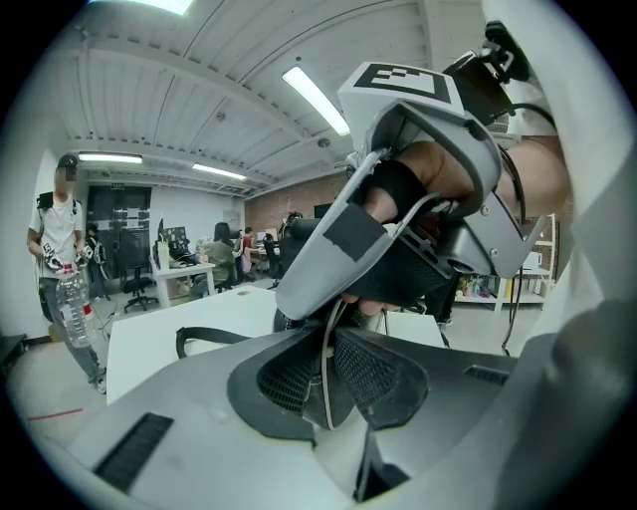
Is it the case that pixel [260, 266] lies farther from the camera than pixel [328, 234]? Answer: Yes
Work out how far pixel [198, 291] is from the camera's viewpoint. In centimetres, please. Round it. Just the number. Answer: 166
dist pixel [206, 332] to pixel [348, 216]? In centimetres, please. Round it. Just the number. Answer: 40
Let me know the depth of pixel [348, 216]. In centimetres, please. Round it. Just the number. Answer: 8
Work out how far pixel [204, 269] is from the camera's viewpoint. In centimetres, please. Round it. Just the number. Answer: 133
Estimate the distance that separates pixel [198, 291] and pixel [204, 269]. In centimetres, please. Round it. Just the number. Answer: 65
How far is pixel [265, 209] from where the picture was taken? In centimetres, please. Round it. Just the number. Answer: 446
